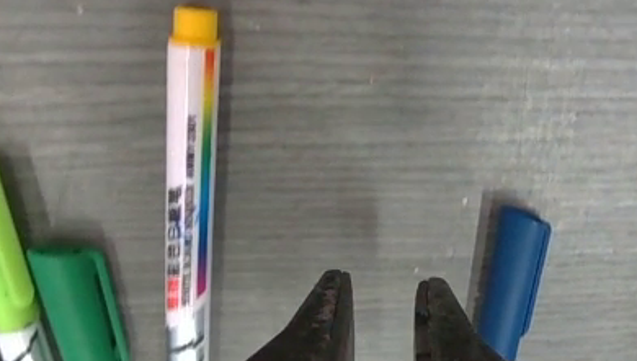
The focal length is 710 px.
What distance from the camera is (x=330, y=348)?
0.327 ft

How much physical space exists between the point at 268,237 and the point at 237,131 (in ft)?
0.087

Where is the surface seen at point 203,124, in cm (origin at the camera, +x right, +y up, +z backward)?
(-2.4, 1.2, -15.3)

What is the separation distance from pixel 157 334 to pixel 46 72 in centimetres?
6.6

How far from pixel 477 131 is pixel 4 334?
0.118m

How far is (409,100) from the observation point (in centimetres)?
16.3

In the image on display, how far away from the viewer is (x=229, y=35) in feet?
0.516

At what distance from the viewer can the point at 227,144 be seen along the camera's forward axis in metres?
0.164

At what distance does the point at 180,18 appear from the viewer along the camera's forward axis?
148 millimetres

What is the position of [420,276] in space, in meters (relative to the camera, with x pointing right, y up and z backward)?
(0.026, -0.024, -0.175)

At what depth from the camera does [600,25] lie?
15.9cm

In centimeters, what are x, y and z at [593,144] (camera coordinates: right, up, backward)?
(6.7, 0.9, -16.7)

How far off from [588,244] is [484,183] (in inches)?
1.31

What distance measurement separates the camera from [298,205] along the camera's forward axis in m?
0.169

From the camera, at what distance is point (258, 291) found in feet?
0.573

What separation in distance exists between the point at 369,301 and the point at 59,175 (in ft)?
0.257

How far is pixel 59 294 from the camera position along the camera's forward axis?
162 mm
